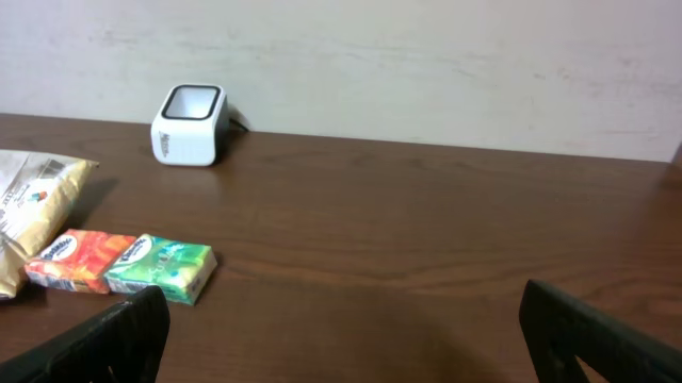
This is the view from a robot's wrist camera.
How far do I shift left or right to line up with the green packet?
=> Maybe 0.142 m to the left.
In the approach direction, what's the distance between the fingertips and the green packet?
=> That'd be 0.162 m.
